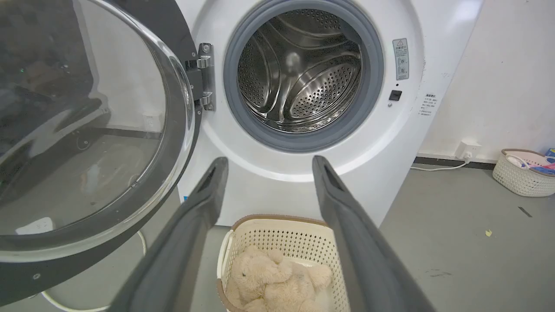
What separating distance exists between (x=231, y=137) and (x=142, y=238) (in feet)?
1.445

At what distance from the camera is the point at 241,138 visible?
0.532 m

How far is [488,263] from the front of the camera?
0.659m

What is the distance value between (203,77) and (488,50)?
1.181 meters

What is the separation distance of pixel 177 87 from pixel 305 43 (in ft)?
1.788

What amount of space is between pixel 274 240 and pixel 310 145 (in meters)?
0.284

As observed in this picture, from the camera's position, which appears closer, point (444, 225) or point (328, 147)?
point (328, 147)

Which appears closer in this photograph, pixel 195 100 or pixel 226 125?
pixel 195 100

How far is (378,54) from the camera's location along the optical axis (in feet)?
1.375

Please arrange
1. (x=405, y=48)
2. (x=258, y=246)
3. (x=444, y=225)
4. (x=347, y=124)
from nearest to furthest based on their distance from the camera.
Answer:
1. (x=405, y=48)
2. (x=347, y=124)
3. (x=258, y=246)
4. (x=444, y=225)

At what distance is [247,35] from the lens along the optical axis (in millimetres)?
412

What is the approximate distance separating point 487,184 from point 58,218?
157.4cm

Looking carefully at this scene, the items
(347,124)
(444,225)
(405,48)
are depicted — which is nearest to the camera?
(405,48)

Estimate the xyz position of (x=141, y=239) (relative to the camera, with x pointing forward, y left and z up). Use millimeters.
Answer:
(642, 413, -271)

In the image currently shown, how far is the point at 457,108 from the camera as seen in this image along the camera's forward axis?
99.6 centimetres

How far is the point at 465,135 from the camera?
1069mm

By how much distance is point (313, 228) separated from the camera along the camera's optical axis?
57.0 cm

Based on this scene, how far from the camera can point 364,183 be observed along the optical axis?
1.843ft

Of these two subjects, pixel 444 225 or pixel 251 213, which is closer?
pixel 251 213

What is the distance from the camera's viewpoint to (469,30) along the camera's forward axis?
37.3cm

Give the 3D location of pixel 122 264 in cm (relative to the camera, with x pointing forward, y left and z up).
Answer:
(57.4, 42.8, -31.5)

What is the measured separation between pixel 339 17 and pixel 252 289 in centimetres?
58.8

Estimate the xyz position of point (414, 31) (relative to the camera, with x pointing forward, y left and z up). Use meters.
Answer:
(0.390, -0.265, 0.229)
